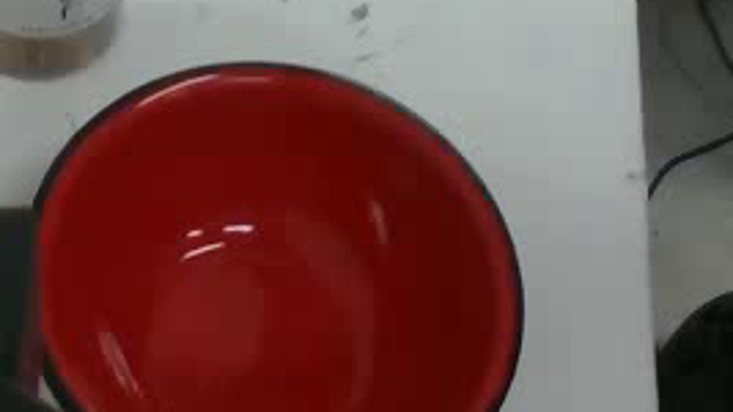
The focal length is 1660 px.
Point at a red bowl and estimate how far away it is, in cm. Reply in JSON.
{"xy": [281, 287], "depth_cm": 56.3}
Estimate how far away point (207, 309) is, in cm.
55.8
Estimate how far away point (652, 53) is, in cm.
126.5
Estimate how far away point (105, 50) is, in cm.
61.2
